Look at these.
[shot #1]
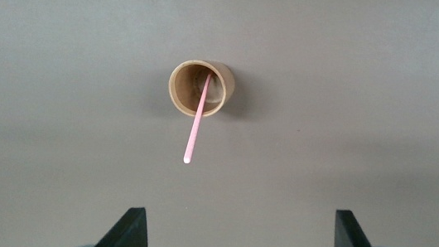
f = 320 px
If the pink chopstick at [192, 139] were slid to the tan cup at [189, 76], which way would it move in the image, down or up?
up
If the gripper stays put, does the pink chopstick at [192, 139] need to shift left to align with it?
no
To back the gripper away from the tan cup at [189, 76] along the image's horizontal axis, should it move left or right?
right
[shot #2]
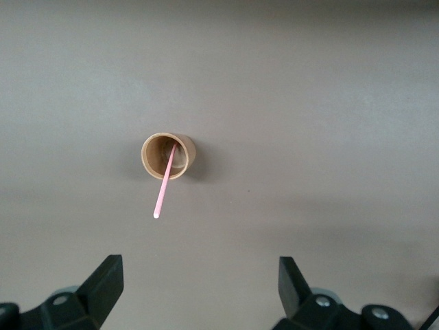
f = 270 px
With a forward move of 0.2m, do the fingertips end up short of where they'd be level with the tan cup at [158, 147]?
yes
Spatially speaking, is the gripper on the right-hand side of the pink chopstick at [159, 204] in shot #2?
yes
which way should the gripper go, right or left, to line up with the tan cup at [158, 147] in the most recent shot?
left
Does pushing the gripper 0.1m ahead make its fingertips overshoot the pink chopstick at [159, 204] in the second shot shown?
no
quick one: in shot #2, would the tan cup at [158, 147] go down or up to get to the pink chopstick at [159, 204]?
down
